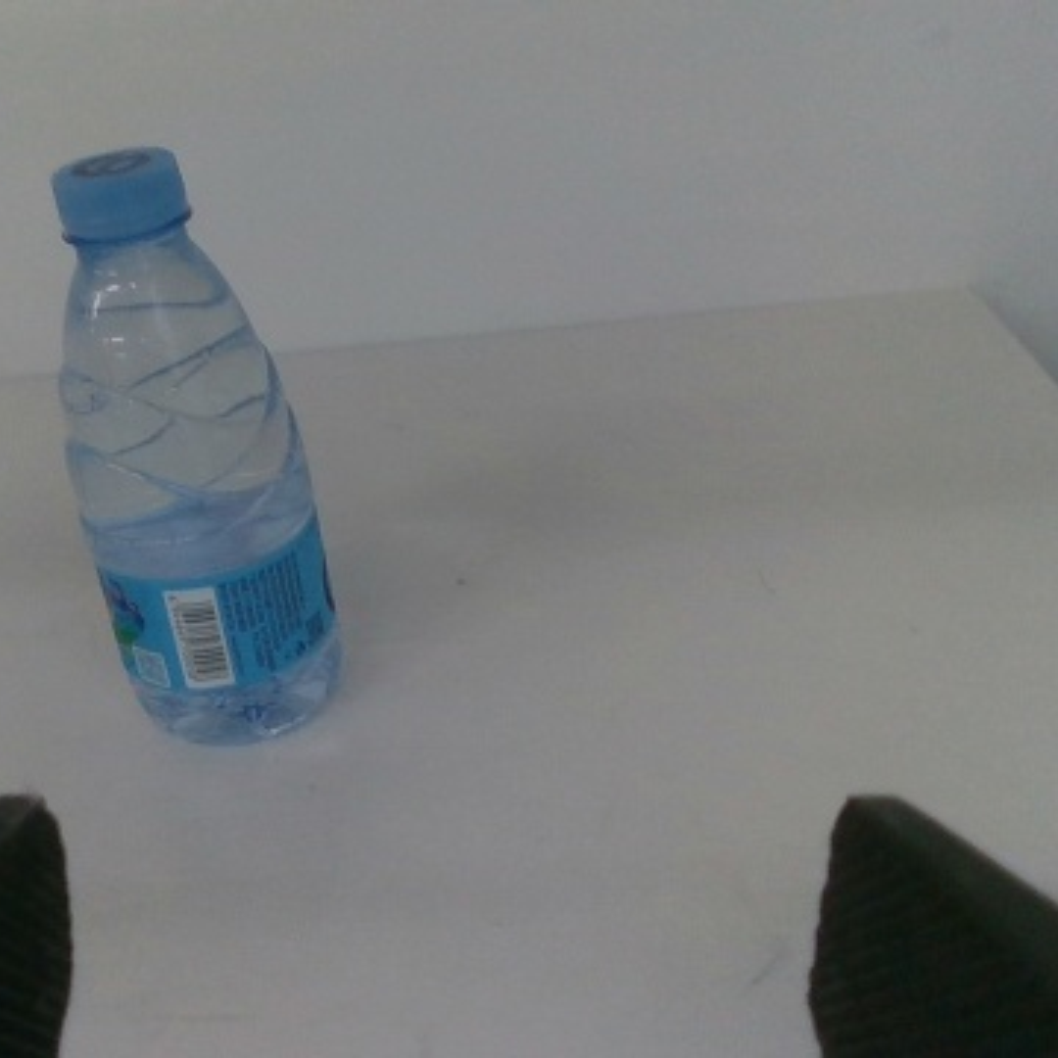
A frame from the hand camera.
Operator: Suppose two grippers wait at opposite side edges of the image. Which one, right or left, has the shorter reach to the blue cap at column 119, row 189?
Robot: left
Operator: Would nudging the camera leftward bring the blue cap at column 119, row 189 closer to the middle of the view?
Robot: yes
